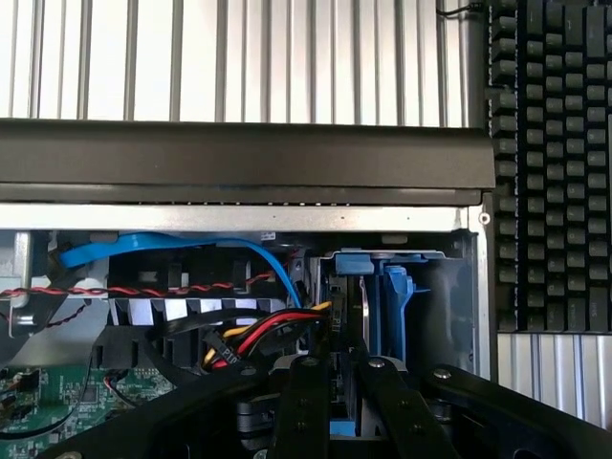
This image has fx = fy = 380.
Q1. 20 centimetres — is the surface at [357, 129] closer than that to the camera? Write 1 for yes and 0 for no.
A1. 1

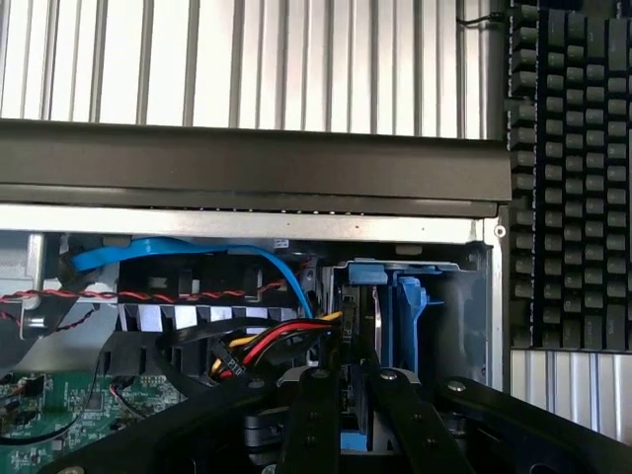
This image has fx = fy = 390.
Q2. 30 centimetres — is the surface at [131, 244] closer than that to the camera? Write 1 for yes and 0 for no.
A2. 1

